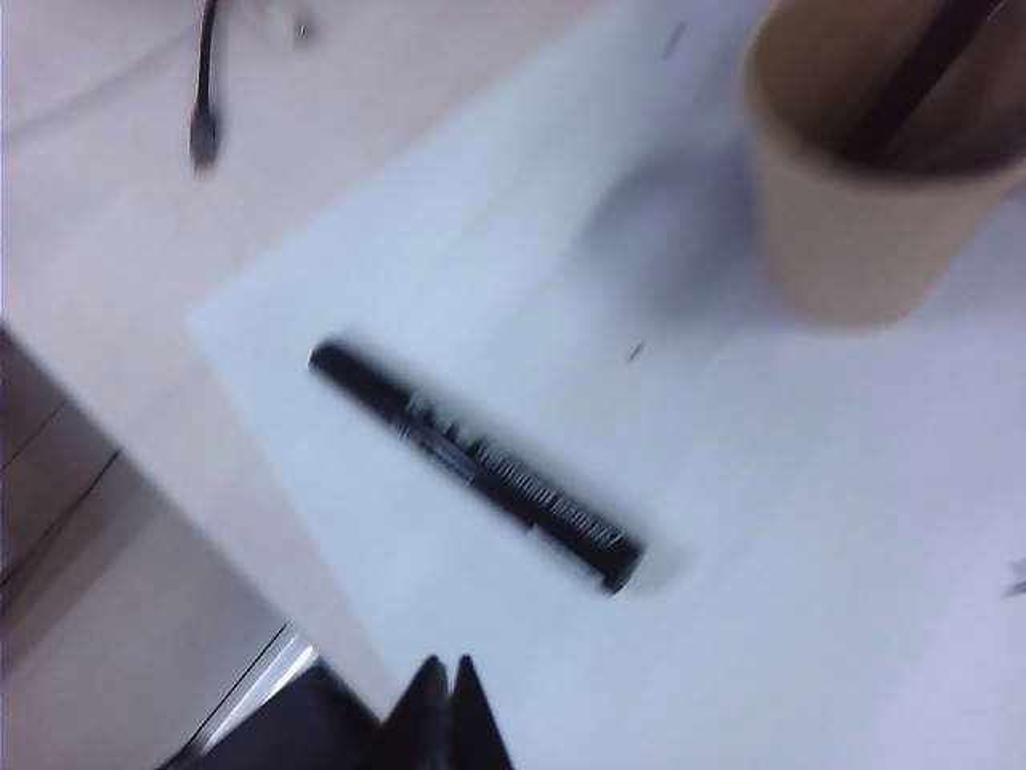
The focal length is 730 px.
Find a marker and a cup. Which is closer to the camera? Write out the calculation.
Marker: at (500, 477), depth: about 23.5 cm
Cup: at (856, 239), depth: about 18.4 cm
Compare the depths: 18.4 < 23.5
Closer to the camera: cup
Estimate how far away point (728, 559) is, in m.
0.222
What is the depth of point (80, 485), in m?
1.274
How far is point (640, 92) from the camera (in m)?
0.300
